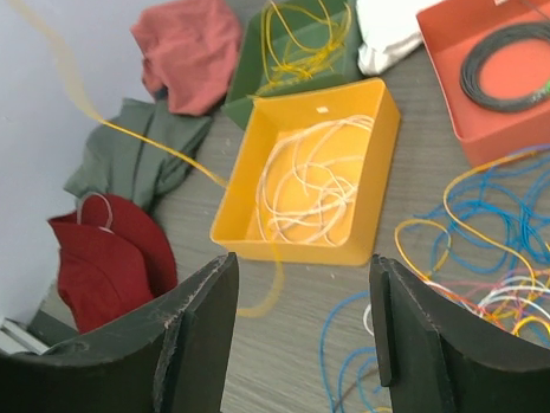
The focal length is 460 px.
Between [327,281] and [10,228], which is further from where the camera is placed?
[10,228]

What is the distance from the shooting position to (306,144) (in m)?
0.60

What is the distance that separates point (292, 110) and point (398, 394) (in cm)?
50.9

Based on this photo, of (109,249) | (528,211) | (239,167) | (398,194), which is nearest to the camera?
(528,211)

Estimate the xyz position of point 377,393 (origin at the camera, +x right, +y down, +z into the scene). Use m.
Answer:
(0.093, 0.168, 0.407)

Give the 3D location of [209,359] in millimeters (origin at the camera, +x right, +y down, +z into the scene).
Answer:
(-15, 36, 111)

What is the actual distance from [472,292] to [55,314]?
64.6 cm

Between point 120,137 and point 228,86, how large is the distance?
0.19 meters

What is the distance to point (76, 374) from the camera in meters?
0.05

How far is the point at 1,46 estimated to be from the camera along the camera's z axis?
755 millimetres

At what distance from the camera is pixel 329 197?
0.54 meters

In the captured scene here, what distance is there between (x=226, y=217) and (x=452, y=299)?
0.28 m

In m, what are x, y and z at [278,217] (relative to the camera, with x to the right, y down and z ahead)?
(0.005, 0.013, 0.570)

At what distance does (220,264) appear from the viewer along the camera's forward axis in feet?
0.44

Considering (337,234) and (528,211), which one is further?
(337,234)

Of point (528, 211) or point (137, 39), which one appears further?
point (137, 39)

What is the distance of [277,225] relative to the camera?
0.56 metres

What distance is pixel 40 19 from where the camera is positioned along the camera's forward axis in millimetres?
790

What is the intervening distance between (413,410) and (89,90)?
0.89 m

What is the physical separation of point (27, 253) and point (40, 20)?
0.39m

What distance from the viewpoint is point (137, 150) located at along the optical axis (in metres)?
0.72

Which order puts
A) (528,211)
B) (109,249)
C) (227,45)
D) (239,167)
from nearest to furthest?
1. (528,211)
2. (239,167)
3. (109,249)
4. (227,45)

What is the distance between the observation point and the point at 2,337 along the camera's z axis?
0.79 meters
